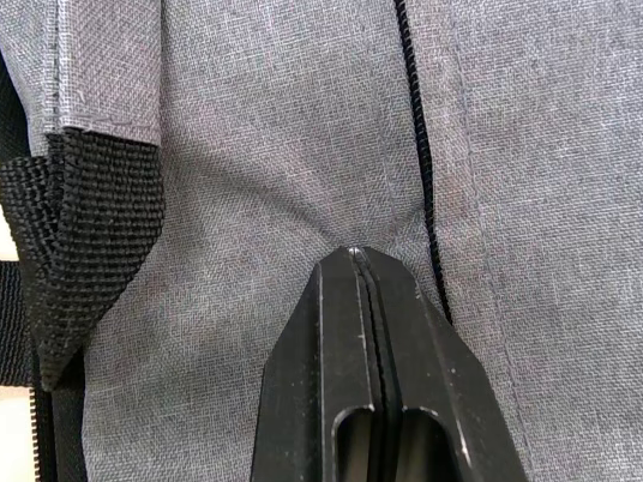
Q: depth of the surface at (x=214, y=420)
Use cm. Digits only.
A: 9.6
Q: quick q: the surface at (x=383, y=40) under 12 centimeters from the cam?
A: yes
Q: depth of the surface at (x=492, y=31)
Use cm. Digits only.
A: 9.0
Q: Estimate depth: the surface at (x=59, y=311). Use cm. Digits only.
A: 7.9
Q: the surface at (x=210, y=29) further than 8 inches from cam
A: no
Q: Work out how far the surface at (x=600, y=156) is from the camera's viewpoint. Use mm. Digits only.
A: 91
